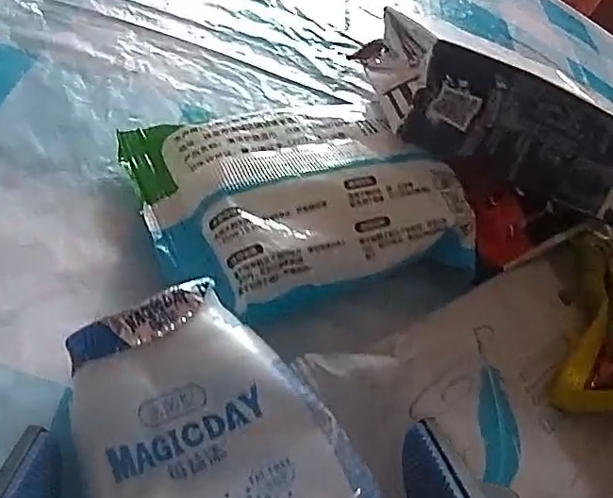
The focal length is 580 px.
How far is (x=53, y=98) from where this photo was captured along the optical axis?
0.569 feet

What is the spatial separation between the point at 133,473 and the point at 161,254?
0.199 ft

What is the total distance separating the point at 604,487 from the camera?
5.55 inches

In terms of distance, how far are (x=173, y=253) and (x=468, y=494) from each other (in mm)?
93

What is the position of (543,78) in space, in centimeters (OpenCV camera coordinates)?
(7.2, -5.1, 15.9)

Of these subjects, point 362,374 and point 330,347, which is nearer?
point 362,374

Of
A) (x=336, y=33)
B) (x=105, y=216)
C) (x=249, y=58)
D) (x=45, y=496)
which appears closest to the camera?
(x=45, y=496)

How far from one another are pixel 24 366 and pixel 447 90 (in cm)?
13.3

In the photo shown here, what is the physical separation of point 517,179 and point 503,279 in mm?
33

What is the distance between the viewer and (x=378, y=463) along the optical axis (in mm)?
125

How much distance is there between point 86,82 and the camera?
0.18 m

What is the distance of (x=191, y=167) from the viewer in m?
0.15

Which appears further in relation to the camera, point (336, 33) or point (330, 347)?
point (336, 33)

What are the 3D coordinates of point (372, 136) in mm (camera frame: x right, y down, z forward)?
(20, -34, 173)

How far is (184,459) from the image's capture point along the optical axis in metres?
0.11

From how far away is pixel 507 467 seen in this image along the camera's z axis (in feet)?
0.42

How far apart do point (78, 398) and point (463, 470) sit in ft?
0.26

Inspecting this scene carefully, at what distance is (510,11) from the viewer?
0.39 meters

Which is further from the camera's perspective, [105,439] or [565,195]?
[565,195]

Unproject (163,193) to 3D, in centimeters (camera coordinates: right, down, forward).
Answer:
(-3.9, -1.5, 15.5)

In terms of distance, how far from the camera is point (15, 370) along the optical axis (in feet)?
0.40

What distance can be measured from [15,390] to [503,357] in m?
0.12

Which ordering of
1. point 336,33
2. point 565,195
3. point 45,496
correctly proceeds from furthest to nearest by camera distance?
point 336,33 > point 565,195 > point 45,496
